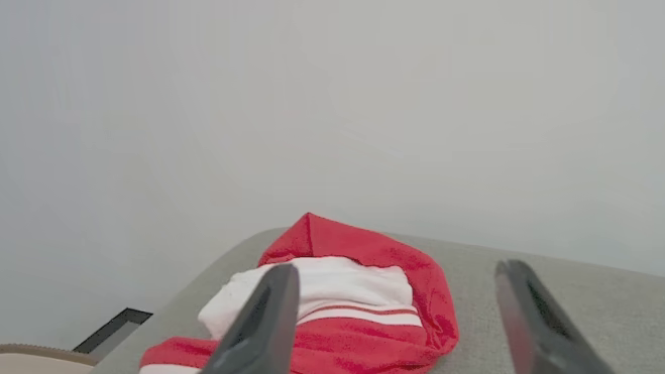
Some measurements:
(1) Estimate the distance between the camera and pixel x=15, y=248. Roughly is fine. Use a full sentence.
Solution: From the lens, pixel x=15, y=248 is about 77 centimetres away.
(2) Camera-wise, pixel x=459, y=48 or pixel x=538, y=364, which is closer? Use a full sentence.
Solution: Between pixel x=459, y=48 and pixel x=538, y=364, the one closer to the camera is pixel x=538, y=364.
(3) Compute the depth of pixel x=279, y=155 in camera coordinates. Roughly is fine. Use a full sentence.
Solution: Looking through the camera, pixel x=279, y=155 is about 73 centimetres away.
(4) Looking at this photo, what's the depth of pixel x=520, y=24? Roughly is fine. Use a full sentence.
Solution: From the viewpoint of this photo, pixel x=520, y=24 is 55 centimetres away.
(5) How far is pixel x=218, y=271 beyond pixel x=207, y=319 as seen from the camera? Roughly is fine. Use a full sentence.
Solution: From the viewpoint, pixel x=218, y=271 is farther than pixel x=207, y=319 by approximately 18 centimetres.
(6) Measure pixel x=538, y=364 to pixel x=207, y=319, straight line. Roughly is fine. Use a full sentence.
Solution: The real-world distance between pixel x=538, y=364 and pixel x=207, y=319 is approximately 28 centimetres.
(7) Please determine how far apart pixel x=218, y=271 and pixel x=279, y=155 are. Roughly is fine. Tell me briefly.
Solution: Straight-line distance, pixel x=218, y=271 to pixel x=279, y=155: 26 centimetres.
